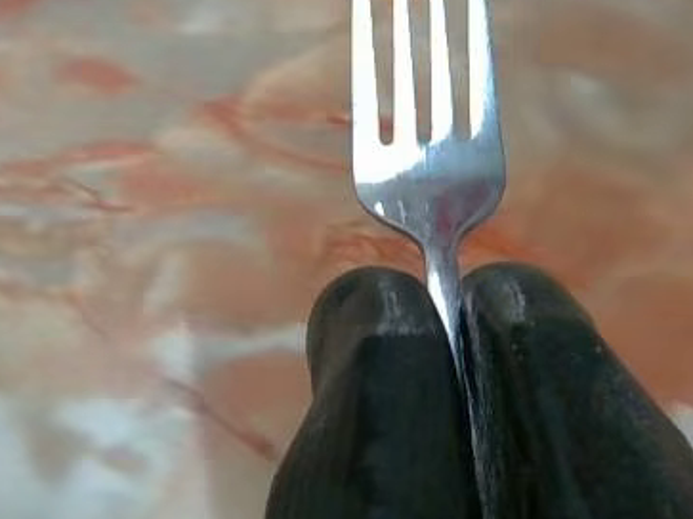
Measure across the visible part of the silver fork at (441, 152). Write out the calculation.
Real span ≈ 2.4 cm
Endpoints: (351, 160), (502, 147)
Span in the image = √((502 - 351)² + (160 - 147)²) = 152 px
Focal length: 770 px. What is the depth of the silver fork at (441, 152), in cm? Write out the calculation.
Distance from the camera = focal length · real span / span in the image = 770 · 2.4 / 152 = 12.2 cm
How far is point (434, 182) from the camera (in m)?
0.117
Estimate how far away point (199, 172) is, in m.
0.230
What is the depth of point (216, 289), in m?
0.201
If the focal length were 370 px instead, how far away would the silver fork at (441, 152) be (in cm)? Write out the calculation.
Distance from the camera = focal length · real span / span in the image = 370 · 2.4 / 152 = 5.8 cm
